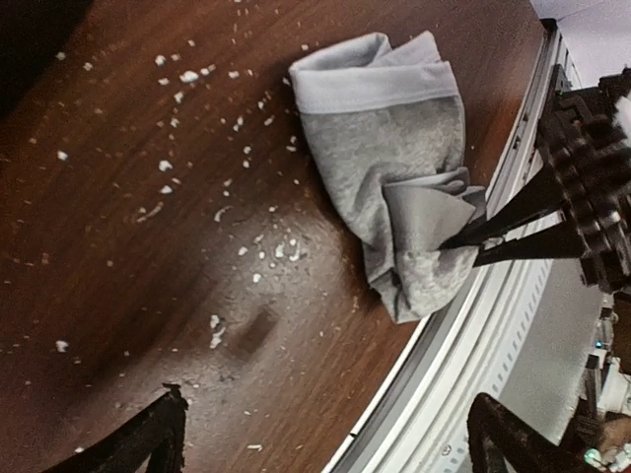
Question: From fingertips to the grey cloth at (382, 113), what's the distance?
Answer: 12.7 cm

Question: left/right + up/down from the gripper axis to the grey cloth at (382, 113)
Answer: right 2.4 cm, up 8.2 cm

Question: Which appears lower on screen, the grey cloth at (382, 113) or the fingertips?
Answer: the fingertips

